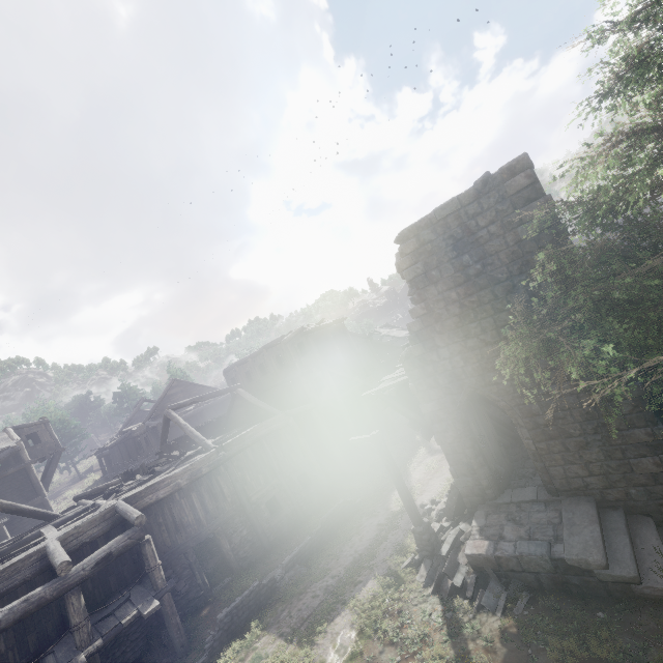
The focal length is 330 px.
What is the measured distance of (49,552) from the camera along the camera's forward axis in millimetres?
11562

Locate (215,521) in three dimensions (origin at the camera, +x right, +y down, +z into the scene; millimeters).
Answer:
(-5540, 9117, 15898)

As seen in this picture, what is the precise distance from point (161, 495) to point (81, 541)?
2.98 m

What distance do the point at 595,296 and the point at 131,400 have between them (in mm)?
63978

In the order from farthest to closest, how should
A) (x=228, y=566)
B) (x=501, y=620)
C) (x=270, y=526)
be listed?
(x=270, y=526)
(x=228, y=566)
(x=501, y=620)

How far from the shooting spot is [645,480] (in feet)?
29.6

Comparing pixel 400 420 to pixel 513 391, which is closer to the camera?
pixel 513 391

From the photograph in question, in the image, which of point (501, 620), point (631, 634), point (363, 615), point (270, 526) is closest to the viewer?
point (631, 634)

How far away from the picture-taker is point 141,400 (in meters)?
40.7

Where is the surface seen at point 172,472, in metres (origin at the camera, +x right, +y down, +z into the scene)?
(-7.59, 6.75, 15.83)

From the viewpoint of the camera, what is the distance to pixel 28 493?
2498 cm

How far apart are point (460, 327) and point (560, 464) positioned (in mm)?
5052

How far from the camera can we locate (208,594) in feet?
48.0

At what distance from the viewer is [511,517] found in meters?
10.5

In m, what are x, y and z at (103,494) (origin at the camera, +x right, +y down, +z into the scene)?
(-12.98, 9.27, 18.84)

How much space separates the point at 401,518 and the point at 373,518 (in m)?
1.58

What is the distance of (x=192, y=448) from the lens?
2248 centimetres

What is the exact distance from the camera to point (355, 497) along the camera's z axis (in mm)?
18875

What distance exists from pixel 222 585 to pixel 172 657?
3.35 m

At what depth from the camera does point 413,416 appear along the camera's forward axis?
12.9 meters

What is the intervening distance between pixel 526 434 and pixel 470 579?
14.8ft

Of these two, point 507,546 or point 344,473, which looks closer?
point 507,546

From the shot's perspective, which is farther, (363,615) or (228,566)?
(228,566)
